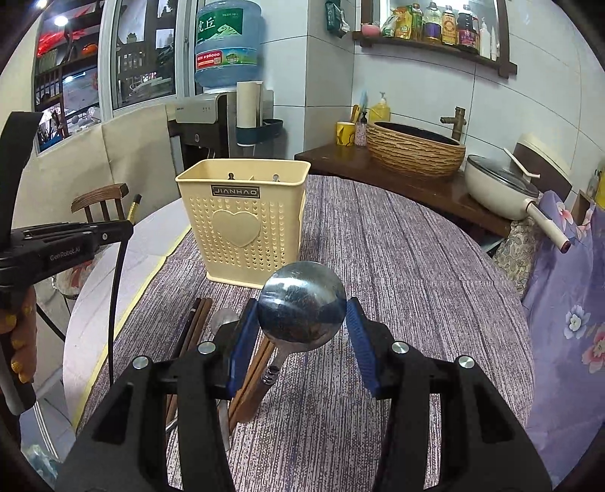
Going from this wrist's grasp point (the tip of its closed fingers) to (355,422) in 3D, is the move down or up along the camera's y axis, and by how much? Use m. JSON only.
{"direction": "down", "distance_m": 0.132}

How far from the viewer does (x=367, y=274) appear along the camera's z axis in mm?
329

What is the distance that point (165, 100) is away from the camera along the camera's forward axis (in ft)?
2.423

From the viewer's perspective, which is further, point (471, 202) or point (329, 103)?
point (329, 103)

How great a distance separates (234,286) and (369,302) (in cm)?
18.2

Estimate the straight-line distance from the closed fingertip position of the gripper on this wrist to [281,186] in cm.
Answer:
11.9

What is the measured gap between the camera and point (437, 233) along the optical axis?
427 millimetres

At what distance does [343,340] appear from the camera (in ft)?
0.801

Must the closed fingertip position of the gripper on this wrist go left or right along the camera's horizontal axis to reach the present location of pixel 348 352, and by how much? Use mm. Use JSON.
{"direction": "right", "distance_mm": 49}

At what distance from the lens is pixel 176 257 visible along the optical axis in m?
0.340

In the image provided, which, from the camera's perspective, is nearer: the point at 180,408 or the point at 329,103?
the point at 180,408

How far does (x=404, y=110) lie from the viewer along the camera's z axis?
87.3cm

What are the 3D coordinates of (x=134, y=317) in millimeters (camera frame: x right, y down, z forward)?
(-228, 99, 242)

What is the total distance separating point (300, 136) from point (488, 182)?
2.243 feet

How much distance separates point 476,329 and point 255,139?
79.2cm

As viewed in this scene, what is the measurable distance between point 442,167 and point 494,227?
0.809 ft

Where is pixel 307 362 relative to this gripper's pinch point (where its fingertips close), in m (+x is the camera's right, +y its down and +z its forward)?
(0.004, 0.088, 0.093)

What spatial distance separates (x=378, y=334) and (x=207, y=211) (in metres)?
0.216

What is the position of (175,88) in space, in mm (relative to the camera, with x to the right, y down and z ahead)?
(-574, -700, 753)

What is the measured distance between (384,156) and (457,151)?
9.84 inches

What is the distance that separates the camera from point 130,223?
170mm

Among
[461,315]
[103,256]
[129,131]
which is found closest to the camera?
[461,315]

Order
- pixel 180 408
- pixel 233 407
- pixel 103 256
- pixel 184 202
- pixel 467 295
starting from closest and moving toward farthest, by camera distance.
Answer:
pixel 180 408 < pixel 233 407 < pixel 184 202 < pixel 467 295 < pixel 103 256

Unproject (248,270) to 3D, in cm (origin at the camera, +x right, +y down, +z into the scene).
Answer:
(-6.8, 3.3, 28.7)

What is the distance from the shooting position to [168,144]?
82.8cm

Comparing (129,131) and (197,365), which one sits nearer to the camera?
(197,365)

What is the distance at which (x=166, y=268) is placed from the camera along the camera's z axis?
12.69 inches
